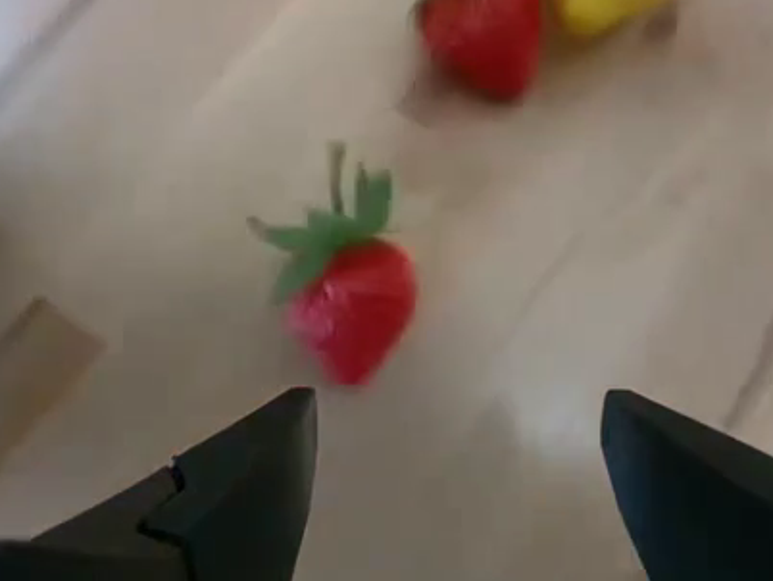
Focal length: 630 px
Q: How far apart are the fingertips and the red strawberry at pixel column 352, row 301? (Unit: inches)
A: 1.6
